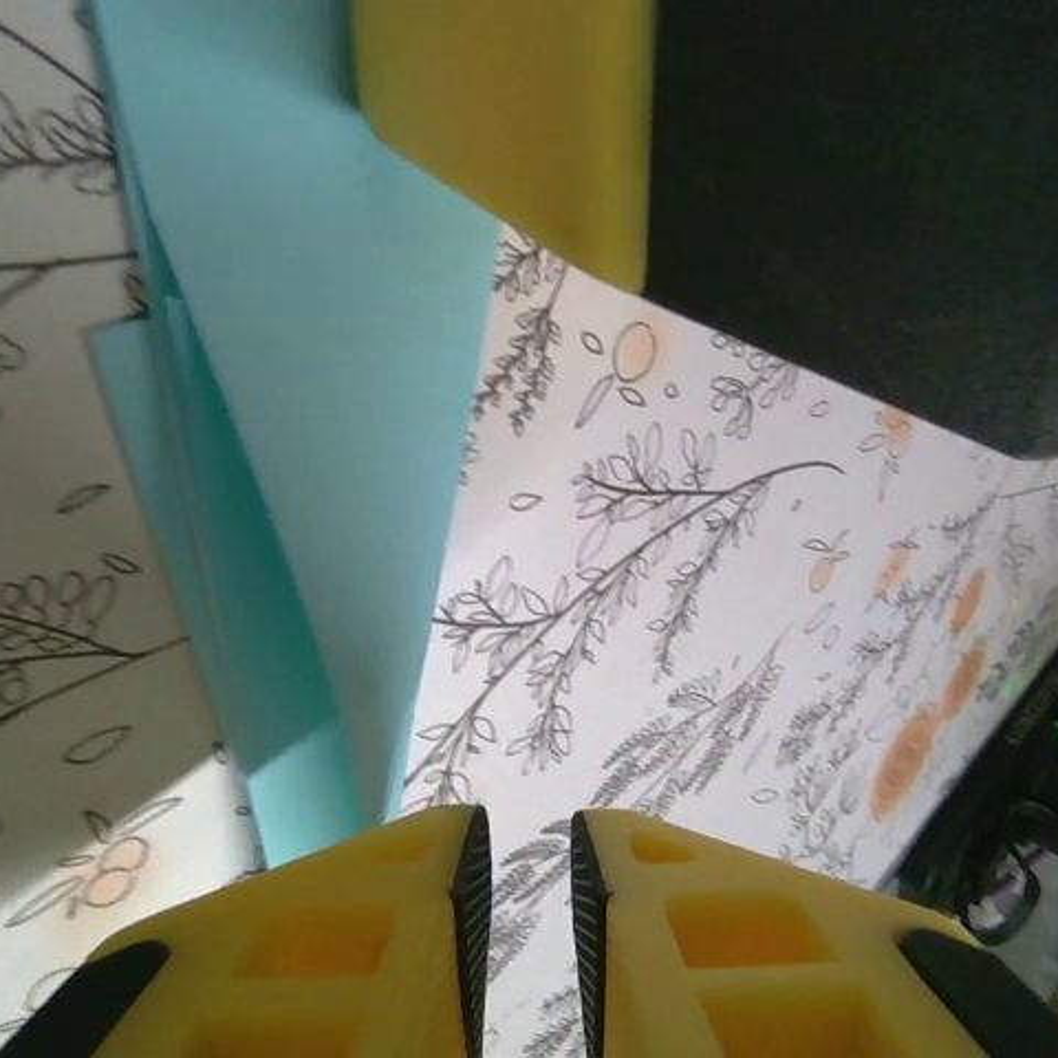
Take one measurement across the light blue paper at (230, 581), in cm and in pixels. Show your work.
Physical size ≈ 1.2 cm
Endpoints: (179, 599), (283, 563)
Size in pixels = √((283 − 179)² + (599 − 563)²) = 110 px
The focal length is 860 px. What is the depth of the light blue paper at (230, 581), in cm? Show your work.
Distance from the camera = focal length × physical size / size in pixels = 860 × 1.2 / 110 = 9.4 cm
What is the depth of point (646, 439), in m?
0.135
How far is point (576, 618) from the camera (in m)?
0.138
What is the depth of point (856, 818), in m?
0.262
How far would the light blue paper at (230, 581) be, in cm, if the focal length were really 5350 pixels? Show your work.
Distance from the camera = focal length × physical size / size in pixels = 5350 × 1.2 / 110 = 58.4 cm
